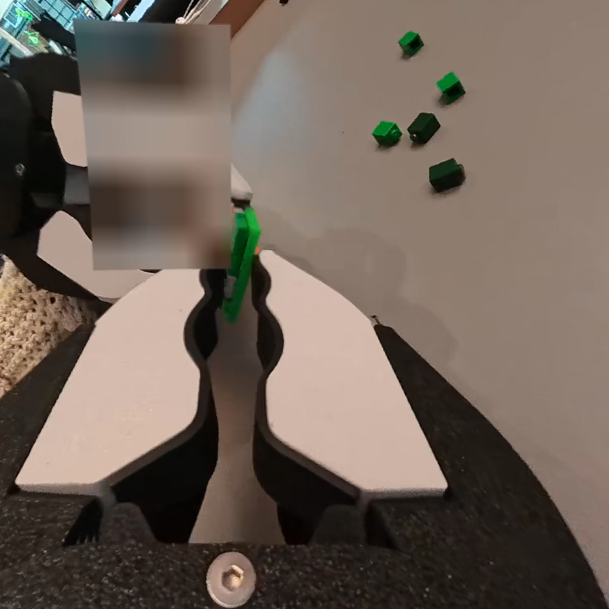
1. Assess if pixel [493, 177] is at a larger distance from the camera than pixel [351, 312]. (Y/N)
Y
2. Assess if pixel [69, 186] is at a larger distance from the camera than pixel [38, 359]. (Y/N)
N
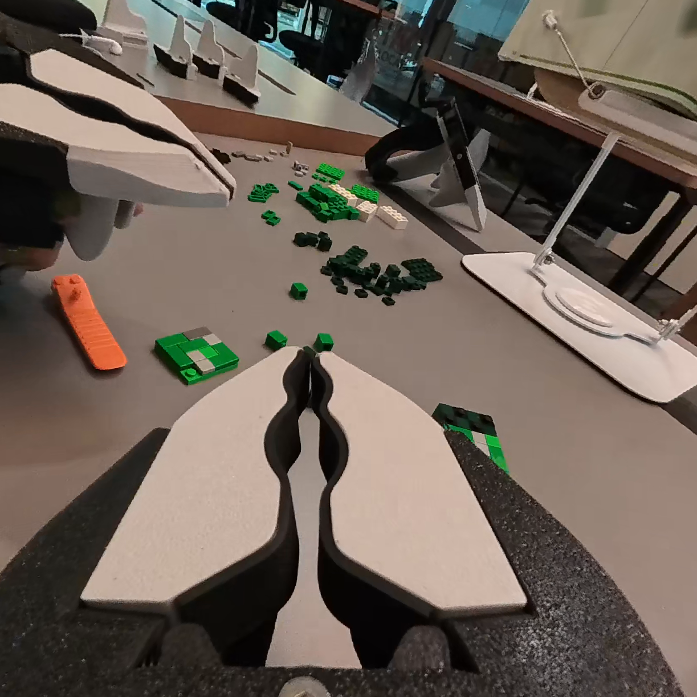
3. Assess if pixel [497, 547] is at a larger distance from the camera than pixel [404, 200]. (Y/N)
N
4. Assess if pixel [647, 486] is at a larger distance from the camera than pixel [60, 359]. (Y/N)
Y
